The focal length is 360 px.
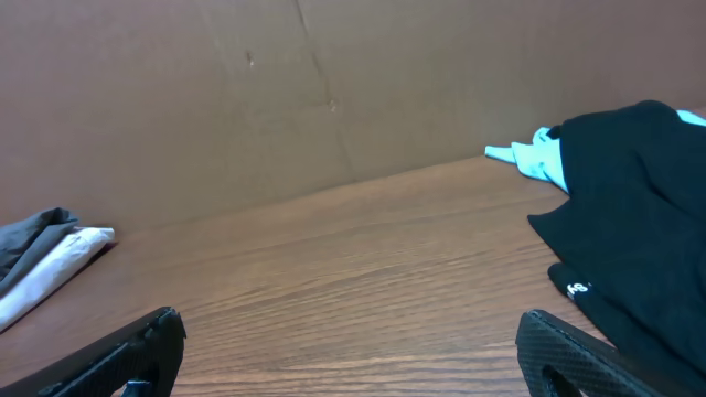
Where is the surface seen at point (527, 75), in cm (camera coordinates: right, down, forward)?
(27.4, -18.7, 54.8)

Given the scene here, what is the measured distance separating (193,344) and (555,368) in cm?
39.6

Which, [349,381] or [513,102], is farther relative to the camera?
[513,102]

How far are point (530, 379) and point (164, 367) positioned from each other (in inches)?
3.55

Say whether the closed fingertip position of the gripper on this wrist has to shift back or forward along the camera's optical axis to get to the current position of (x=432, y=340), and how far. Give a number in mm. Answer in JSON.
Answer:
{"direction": "forward", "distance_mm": 211}

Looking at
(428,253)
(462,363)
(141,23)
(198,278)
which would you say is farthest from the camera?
(141,23)

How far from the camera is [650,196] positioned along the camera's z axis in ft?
1.078

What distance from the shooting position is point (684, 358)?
0.226 m

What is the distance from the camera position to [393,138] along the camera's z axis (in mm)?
612

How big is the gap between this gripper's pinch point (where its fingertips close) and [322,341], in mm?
267

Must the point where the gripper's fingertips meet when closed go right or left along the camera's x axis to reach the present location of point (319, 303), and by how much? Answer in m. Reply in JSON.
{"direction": "left", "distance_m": 0.033}

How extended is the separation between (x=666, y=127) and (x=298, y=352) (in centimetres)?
47.1

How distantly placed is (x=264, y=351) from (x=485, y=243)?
0.260 metres

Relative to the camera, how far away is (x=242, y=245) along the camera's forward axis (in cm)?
56.4

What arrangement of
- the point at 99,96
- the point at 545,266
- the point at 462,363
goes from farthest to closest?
1. the point at 99,96
2. the point at 545,266
3. the point at 462,363

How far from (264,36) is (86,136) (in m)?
0.390

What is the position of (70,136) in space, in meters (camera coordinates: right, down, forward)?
(-0.516, -0.112, 0.654)

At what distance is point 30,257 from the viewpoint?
580 millimetres

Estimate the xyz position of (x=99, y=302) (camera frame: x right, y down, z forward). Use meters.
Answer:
(-0.373, 0.158, 0.529)

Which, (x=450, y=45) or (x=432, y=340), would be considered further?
(x=450, y=45)

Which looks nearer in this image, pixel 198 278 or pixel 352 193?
pixel 198 278

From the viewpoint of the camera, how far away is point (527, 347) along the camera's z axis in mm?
90

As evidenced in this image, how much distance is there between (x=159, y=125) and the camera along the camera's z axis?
629mm

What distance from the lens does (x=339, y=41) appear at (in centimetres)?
54.6

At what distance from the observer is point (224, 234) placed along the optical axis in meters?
0.615

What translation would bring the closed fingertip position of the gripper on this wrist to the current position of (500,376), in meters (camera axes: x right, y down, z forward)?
(0.111, 0.097, 0.166)

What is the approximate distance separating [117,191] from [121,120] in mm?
154
